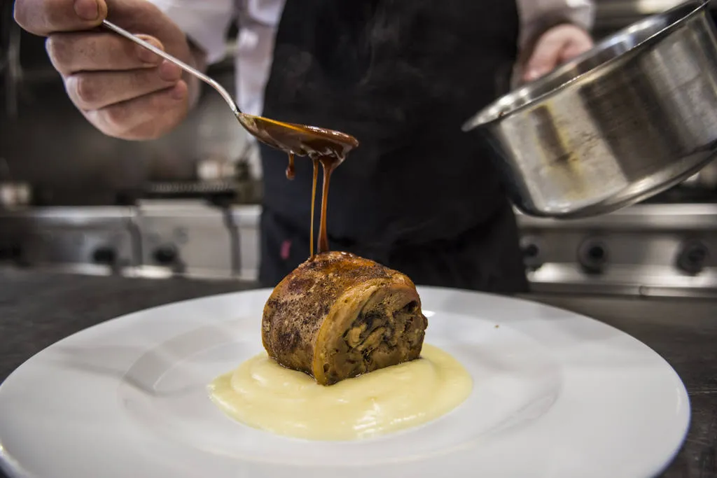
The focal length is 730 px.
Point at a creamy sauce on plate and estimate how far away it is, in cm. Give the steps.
Location: (344, 397)
Endpoints: (215, 402), (471, 389)
Apparent size = sqrt((471 - 215)^2 + (402 - 389)^2) = 256 px
Actual size: about 11.1 cm
Depth = focal length * actual size / apparent size = 730 * 11.1 / 256 = 31.7 cm
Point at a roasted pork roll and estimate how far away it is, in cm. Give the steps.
Location: (342, 318)
Endpoints: (262, 322), (422, 313)
Apparent size = sqrt((422 - 262)^2 + (322 - 313)^2) = 160 px
Actual size: about 7.7 cm
Depth = focal length * actual size / apparent size = 730 * 7.7 / 160 = 35.1 cm
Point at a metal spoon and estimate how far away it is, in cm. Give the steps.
Location: (259, 123)
Endpoints: (101, 22), (345, 155)
Apparent size = sqrt((345 - 101)^2 + (155 - 22)^2) = 278 px
Actual size: about 13.0 cm
Depth = focal length * actual size / apparent size = 730 * 13.0 / 278 = 34.1 cm
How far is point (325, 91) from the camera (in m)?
0.483
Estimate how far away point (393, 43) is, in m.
0.468
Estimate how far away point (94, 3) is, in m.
0.345
